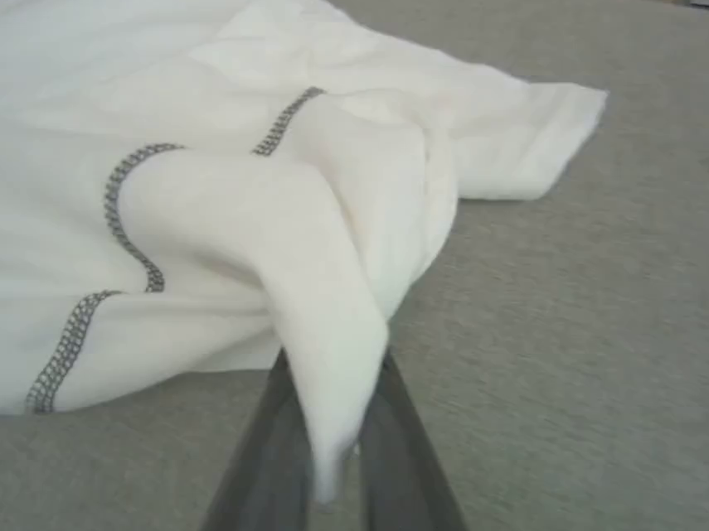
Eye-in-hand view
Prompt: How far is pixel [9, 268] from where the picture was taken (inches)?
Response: 5.6 in

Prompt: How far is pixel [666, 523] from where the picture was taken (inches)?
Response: 4.7 in

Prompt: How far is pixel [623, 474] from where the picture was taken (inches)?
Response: 4.9 in

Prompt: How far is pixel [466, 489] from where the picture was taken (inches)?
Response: 5.0 in

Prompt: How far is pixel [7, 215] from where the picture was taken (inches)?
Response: 6.0 in

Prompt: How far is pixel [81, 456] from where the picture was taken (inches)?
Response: 5.4 in

